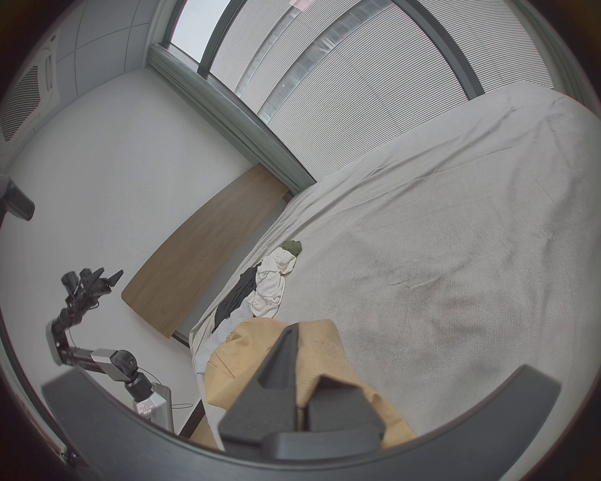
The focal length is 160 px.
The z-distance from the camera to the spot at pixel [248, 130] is 45 in.
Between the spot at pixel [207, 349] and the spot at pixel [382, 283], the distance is 23 in.
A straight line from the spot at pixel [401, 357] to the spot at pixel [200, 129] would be 74 in long.
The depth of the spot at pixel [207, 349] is 18 in.
